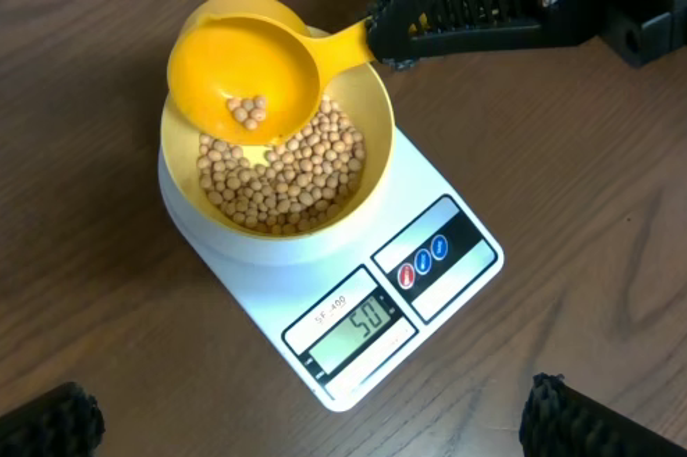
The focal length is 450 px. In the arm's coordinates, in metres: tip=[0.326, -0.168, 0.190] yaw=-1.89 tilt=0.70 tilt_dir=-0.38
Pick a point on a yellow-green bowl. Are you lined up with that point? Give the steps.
Yellow-green bowl: at (378, 132)
Going straight down, the gripper lands at: (297, 380)
Gap right in the image ~ 0.042 m
Gap up in the image ~ 0.132 m
Image right, in the arm's axes = (cos(yaw), sin(yaw)) = (cos(-1.89), sin(-1.89)) = (-0.314, -0.949)
Image up, in the arm's axes = (-sin(yaw), cos(yaw)) = (0.949, -0.314)
Move = gap right * image right + gap up * image up = 0.042 * (-0.314, -0.949) + 0.132 * (0.949, -0.314) = (0.112, -0.081) m
New position = tip + move = (0.326, -0.168) + (0.112, -0.081) = (0.438, -0.249) m
Length of the move = sqrt(0.112**2 + (-0.081)**2) = 0.138 m
Lined up (within 0.02 m)? 0.138 >= 0.02, so no
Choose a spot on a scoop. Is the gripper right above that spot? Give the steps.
Scoop: at (244, 77)
Going straight down, the gripper lands at: (297, 380)
Gap right in the image ~ -0.027 m
Gap up in the image ~ 0.134 m
Image right, in the arm's axes = (cos(yaw), sin(yaw)) = (cos(-1.89), sin(-1.89)) = (-0.314, -0.949)
Image up, in the arm's axes = (-sin(yaw), cos(yaw)) = (0.949, -0.314)
Move = gap right * image right + gap up * image up = -0.027 * (-0.314, -0.949) + 0.134 * (0.949, -0.314) = (0.136, -0.016) m
New position = tip + move = (0.326, -0.168) + (0.136, -0.016) = (0.462, -0.184) m
Length of the move = sqrt(0.136**2 + (-0.016)**2) = 0.137 m
Lined up (within 0.02 m)? 0.137 >= 0.02, so no
